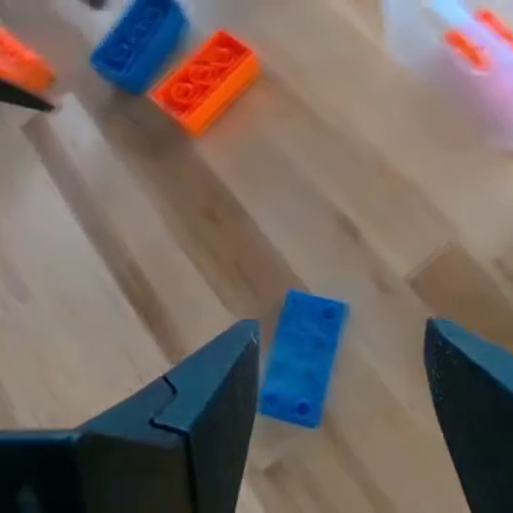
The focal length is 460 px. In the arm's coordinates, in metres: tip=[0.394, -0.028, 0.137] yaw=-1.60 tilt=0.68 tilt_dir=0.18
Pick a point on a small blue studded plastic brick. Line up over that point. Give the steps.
Small blue studded plastic brick: pixel (305, 355)
Going straight down, the gripper lands at: (370, 373)
Offset right in the picture ≈ -0.031 m
Offset up in the picture ≈ 0.008 m
Picture right, in the arm's axes = (cos(yaw), sin(yaw)) = (cos(-1.60), sin(-1.60)) = (-0.029, -1.000)
Picture up, in the arm's axes = (-sin(yaw), cos(yaw)) = (1.000, -0.029)
Move = offset right × picture right + offset up × picture up = -0.031 × (-0.029, -1.000) + 0.008 × (1.000, -0.029) = (0.009, 0.031) m
Target = tip + move = (0.394, -0.028) + (0.009, 0.031) = (0.403, 0.003) m
Length of the move = √(0.009² + 0.031²) = 0.032 m
Lined up before moving (within 0.02 m)? 0.032 ≥ 0.02, so no
